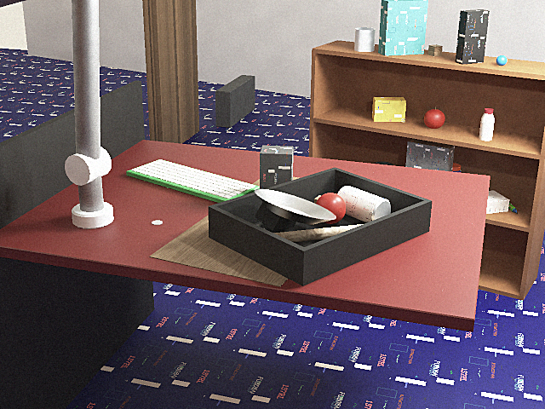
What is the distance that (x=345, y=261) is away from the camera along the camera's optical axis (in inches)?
60.11

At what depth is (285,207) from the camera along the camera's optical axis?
165.2cm

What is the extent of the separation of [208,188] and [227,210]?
0.251 metres

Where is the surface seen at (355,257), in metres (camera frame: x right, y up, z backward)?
(0.171, -0.110, -1.547)

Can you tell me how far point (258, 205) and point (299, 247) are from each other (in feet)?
0.985

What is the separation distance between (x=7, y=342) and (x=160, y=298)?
0.908 metres

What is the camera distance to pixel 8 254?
162.0cm

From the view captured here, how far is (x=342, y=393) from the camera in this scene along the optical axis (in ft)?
7.072

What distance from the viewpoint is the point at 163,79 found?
3.993 meters

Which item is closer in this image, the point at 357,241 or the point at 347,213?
the point at 357,241

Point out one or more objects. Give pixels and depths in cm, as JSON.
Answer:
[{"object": "plate", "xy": [294, 206], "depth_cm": 167.4}, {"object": "keyboard", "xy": [192, 181], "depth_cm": 195.4}]

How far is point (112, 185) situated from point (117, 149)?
254 millimetres

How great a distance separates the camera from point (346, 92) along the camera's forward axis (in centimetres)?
300.4

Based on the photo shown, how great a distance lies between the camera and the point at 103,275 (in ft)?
7.223

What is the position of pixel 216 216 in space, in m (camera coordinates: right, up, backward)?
(-0.120, -0.025, -1.621)

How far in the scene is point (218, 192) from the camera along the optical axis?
1.872 m

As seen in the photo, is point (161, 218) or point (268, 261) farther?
point (161, 218)

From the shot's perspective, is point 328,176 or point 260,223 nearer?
point 260,223
